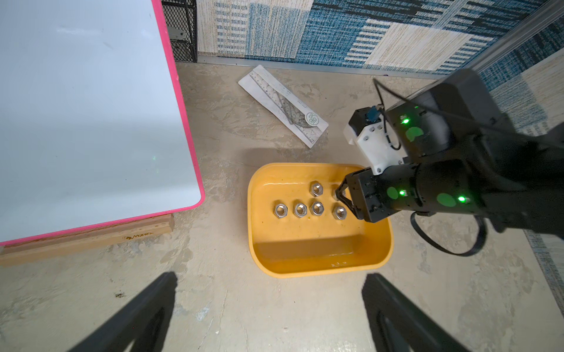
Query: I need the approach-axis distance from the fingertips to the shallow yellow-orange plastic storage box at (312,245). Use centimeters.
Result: approximately 20.1 cm
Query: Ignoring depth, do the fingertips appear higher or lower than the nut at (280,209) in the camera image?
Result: lower
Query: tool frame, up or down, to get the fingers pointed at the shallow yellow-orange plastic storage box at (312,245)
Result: down
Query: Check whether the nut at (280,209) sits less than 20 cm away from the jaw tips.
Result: no
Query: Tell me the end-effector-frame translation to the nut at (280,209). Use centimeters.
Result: right by 1.1 cm, down by 13.6 cm, forward by 23.5 cm
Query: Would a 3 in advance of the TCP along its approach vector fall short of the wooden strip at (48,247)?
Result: yes
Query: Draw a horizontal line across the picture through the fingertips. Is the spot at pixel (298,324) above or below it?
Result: below
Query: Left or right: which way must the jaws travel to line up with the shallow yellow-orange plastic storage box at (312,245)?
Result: right
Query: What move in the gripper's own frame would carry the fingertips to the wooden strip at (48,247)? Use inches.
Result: left by 10.9 in, down by 3.8 in, forward by 4.4 in
